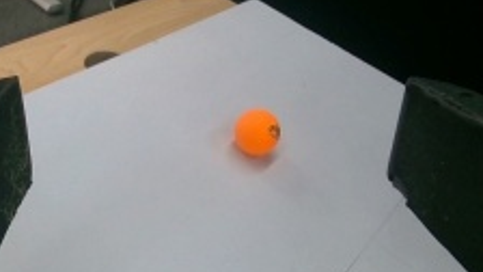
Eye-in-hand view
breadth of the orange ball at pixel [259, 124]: 1.4 inches.
